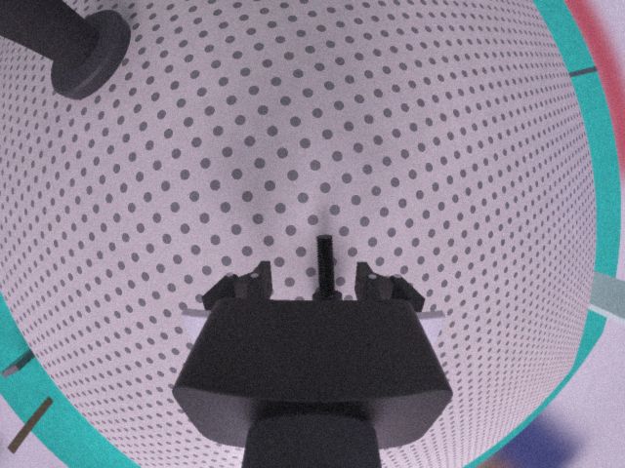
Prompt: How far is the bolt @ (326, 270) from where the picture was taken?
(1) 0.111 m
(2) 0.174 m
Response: (2) 0.174 m

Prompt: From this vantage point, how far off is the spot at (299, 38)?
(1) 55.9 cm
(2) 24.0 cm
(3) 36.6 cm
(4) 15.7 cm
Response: (4) 15.7 cm

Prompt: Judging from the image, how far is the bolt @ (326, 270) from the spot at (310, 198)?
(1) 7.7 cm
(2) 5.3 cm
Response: (2) 5.3 cm

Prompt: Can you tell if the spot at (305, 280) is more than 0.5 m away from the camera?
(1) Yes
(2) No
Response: (2) No

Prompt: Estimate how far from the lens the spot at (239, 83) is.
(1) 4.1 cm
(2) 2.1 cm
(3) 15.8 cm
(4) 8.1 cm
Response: (3) 15.8 cm

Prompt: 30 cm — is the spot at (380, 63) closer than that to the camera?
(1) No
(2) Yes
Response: (2) Yes

